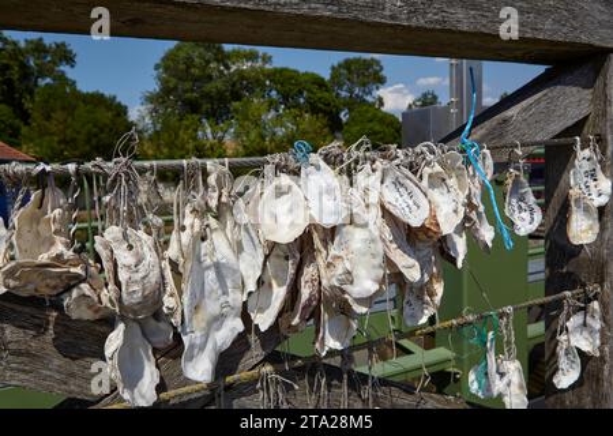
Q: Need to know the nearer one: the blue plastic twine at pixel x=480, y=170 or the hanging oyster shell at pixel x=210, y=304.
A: hanging oyster shell
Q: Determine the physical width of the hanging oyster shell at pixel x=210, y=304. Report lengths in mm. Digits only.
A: 50
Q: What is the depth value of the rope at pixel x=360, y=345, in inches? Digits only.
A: 26.2
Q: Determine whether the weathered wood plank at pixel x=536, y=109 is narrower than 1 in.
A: no
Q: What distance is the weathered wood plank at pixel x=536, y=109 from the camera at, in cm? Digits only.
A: 75.5
